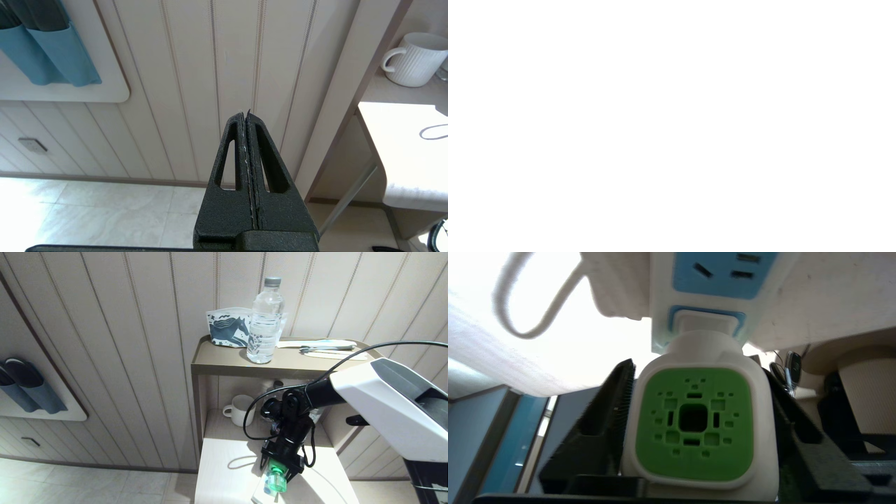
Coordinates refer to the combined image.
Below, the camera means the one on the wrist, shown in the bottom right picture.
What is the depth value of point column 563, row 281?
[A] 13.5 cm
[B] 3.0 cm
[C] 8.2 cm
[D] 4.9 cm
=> A
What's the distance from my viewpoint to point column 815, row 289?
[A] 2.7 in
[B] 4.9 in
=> B
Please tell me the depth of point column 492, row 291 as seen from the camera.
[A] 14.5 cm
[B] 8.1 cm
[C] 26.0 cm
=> A
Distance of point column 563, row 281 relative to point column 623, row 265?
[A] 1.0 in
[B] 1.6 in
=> B
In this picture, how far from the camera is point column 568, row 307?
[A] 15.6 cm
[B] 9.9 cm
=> A
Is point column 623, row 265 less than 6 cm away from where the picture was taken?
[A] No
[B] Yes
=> A
